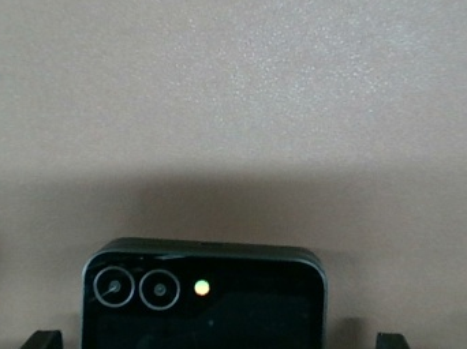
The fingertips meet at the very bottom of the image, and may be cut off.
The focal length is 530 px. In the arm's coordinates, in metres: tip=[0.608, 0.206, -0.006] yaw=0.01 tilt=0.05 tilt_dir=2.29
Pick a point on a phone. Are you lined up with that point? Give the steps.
Phone: at (202, 333)
Spot straight below the gripper: (220, 344)
Offset right in the picture ~ -0.004 m
Offset up in the picture ~ 0.009 m
Picture right, in the arm's axes = (cos(yaw), sin(yaw)) = (cos(0.01), sin(0.01)) = (1.000, 0.010)
Picture up, in the arm's axes = (-sin(yaw), cos(yaw)) = (-0.010, 1.000)
Move = offset right * picture right + offset up * picture up = -0.004 * (1.000, 0.010) + 0.009 * (-0.010, 1.000) = (-0.004, 0.009) m
Goal = tip + move = (0.608, 0.206) + (-0.004, 0.009) = (0.604, 0.215) m
Length of the move = sqrt((-0.004)**2 + 0.009**2) = 0.010 m
Lined up (within 0.02 m)? 0.010 < 0.02, so yes
